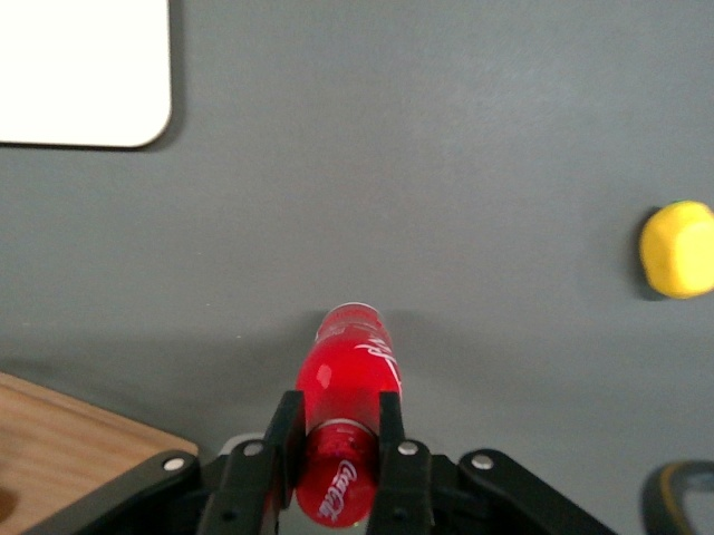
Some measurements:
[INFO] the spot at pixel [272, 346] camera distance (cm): 38.0
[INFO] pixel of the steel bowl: No steel bowl in view
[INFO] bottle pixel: [348, 369]
